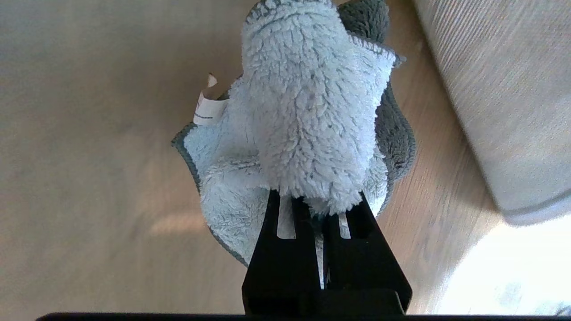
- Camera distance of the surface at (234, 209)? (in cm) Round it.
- 13 centimeters
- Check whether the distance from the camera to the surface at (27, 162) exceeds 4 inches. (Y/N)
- Y
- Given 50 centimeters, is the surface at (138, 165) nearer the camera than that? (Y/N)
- Y
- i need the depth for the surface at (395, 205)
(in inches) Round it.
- 14 inches
